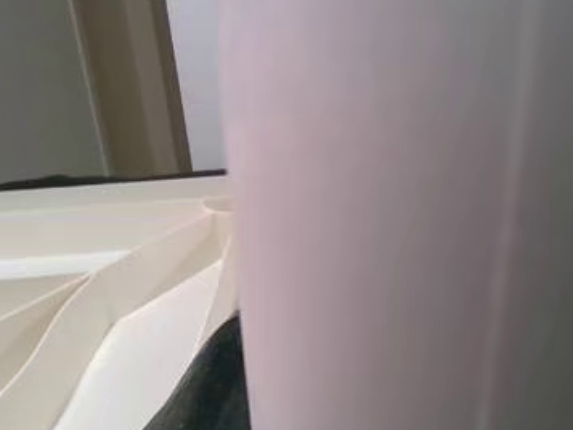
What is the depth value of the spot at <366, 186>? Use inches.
2.0 in.
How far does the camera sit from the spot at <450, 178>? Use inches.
1.9 in.
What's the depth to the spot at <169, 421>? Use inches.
2.6 in.
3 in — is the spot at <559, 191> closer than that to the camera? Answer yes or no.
Yes.
